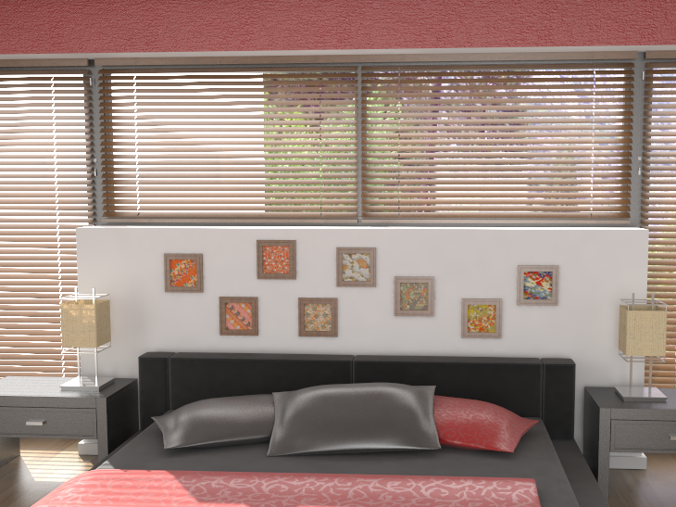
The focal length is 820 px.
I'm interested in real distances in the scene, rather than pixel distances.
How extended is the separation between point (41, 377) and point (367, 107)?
2216 millimetres

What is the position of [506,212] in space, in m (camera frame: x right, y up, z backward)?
(0.89, 0.22, -4.33)

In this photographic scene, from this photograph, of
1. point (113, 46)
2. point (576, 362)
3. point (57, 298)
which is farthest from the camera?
point (57, 298)

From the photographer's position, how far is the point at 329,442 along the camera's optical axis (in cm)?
335

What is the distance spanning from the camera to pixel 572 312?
4031mm

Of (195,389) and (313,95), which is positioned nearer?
(195,389)

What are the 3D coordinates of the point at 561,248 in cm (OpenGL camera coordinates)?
(111, 2, -401)

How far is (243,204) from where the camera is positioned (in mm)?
4549

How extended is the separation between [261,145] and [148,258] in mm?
857

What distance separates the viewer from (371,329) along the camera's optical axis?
164 inches

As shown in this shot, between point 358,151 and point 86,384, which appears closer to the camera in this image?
point 86,384

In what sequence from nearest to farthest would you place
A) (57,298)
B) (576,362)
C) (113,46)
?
(576,362) → (113,46) → (57,298)

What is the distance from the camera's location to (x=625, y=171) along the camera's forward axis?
425 centimetres

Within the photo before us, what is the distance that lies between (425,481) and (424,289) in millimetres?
1356

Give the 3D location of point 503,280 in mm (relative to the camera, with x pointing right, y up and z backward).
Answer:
(825, -134, -4063)

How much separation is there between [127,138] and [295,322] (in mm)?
1380

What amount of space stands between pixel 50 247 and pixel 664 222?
332 cm

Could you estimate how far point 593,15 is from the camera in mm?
4007

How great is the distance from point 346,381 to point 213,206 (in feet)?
4.09

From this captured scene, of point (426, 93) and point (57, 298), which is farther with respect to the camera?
point (57, 298)

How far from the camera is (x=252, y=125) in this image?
14.8 feet

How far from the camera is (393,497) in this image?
2.82 meters

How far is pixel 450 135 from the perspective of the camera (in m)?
4.31
